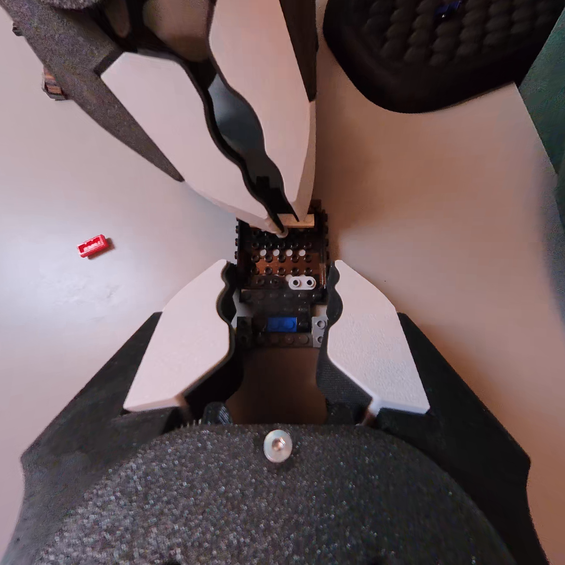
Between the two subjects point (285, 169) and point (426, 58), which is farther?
point (426, 58)

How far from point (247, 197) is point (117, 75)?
2.36 inches

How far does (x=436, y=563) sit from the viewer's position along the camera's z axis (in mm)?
36

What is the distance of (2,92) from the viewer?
0.559 ft

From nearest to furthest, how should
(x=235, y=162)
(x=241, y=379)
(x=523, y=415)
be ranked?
(x=241, y=379)
(x=235, y=162)
(x=523, y=415)

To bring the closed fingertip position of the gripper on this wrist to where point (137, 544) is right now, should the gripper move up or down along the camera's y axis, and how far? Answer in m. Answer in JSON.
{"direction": "down", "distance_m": 0.050}

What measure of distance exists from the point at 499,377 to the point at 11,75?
1.256 ft

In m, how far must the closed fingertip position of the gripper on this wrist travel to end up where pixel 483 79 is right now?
0.195

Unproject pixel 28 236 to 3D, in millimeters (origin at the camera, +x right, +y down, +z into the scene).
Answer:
(-158, -29, 148)

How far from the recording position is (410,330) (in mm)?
83

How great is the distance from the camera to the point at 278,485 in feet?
0.142

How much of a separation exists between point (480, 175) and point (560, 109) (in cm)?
6.1

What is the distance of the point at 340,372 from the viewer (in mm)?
68

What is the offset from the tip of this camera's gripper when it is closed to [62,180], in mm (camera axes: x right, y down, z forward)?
(-144, -57, 13)

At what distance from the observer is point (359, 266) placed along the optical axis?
14.7 cm

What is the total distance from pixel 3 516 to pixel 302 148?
0.743 feet

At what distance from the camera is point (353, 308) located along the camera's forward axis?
9.3 cm

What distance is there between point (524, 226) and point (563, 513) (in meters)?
0.156

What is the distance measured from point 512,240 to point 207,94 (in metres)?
0.191

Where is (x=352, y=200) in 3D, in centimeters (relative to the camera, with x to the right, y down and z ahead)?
(4.6, -5.4, 15.6)

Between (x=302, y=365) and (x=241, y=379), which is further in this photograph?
(x=302, y=365)

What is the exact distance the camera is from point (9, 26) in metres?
0.183

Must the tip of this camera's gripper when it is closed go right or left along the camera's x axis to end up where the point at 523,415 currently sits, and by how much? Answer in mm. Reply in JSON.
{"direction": "right", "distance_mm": 132}

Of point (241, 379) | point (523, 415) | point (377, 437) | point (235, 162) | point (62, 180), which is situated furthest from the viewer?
point (62, 180)

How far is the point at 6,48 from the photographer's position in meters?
0.179

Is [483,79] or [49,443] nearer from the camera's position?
[49,443]

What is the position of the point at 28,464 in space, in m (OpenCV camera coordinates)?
(-0.129, 0.093, 0.121)
